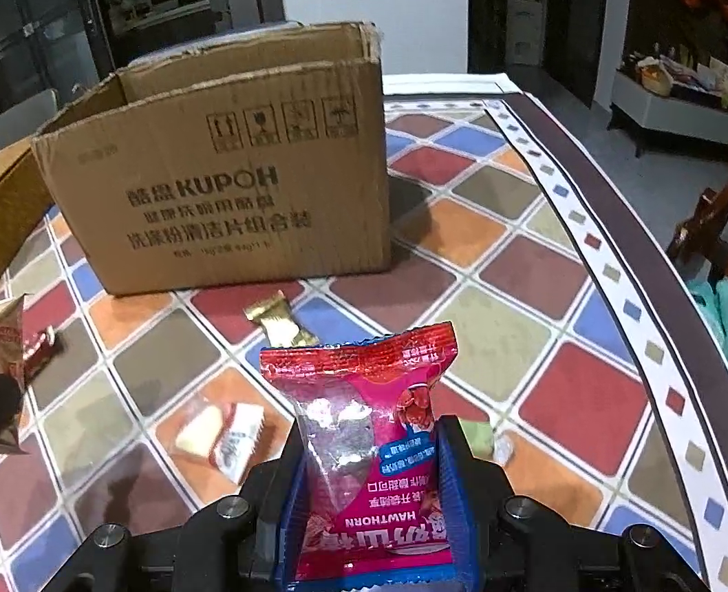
What is the distance between point (278, 6) and point (468, 388), measured point to point?
A: 242.6 centimeters
B: 138.3 centimeters
C: 78.8 centimeters
D: 44.9 centimeters
-> B
Tell me the distance from the viewpoint to point (562, 87).
A: 175.9 centimeters
B: 264.8 centimeters
-> B
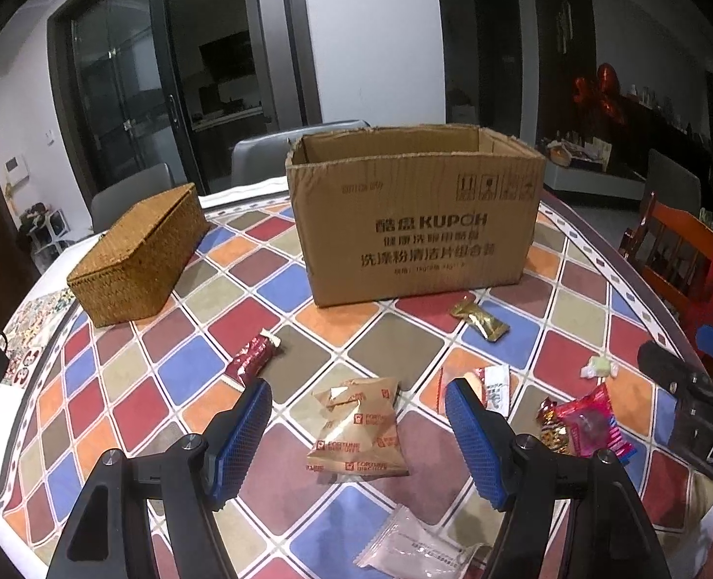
What is the distance between point (401, 205) and point (213, 359), measured point to point?
A: 44.3 centimeters
B: 23.3 centimeters
-> B
Tell me the distance from the viewpoint to point (213, 359).
A: 27.6 centimeters
B: 73.1 centimeters
C: 44.9 centimeters
-> A
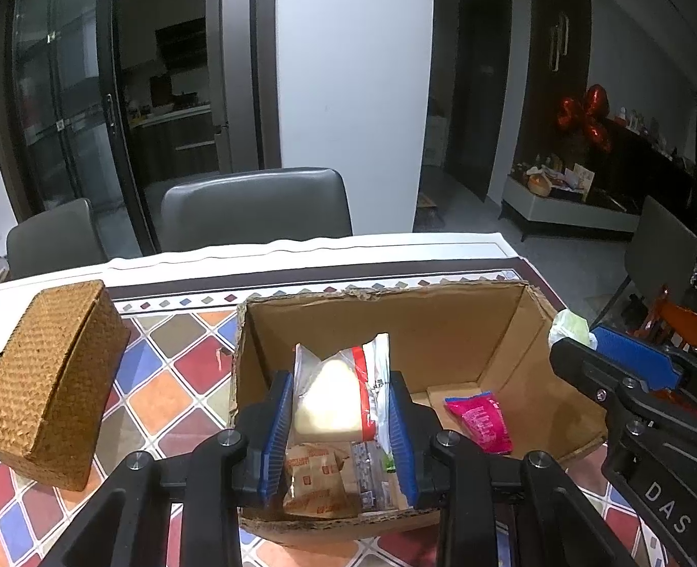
What is the distance between point (345, 261) and point (408, 118), measured point to point?
A: 93.3 centimeters
B: 44.5 centimeters
-> A
Tell me the distance from the viewpoint to point (345, 261).
A: 51.9 centimeters
B: 24.2 centimeters
C: 11.3 centimeters
-> A
